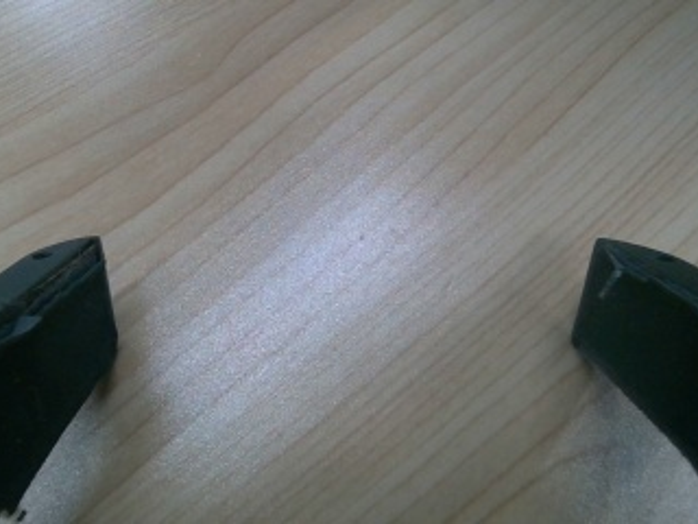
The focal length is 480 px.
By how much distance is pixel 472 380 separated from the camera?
0.10 m

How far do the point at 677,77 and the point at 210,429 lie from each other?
0.488 ft

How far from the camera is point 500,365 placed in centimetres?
9.9

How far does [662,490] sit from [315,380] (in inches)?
2.68

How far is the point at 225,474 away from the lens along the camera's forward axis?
8.6cm

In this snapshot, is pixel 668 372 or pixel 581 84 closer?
pixel 668 372

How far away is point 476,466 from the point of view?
0.09 meters

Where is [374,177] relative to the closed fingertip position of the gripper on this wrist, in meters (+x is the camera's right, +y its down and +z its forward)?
(0.004, -0.022, 0.001)

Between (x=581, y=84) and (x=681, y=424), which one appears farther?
(x=581, y=84)

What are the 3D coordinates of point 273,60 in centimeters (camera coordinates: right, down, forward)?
(-2.0, -5.4, 12.5)

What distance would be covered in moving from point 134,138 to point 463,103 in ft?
0.27

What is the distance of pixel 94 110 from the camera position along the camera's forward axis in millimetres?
114

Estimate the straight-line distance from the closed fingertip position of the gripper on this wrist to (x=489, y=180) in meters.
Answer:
0.04

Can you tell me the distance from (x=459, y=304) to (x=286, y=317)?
1.45 inches

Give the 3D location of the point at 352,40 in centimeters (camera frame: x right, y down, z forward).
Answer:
(0.1, -6.1, 13.0)

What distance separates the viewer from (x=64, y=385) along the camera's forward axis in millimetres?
65

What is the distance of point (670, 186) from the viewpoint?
0.394 feet

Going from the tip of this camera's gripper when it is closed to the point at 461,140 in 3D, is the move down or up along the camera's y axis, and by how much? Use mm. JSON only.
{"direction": "up", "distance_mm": 32}

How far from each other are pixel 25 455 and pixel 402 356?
0.07 meters

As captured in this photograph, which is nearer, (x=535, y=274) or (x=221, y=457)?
(x=221, y=457)

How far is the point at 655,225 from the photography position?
0.12m

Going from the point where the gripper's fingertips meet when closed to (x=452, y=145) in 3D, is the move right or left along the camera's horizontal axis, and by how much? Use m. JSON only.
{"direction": "right", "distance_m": 0.024}

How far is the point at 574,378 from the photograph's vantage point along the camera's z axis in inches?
3.91

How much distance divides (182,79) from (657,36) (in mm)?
133

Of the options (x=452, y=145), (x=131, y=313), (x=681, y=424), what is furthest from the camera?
(x=452, y=145)

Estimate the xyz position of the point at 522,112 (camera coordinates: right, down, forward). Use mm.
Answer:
(44, -38, 125)

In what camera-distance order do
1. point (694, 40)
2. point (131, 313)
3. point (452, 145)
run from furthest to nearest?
1. point (694, 40)
2. point (452, 145)
3. point (131, 313)
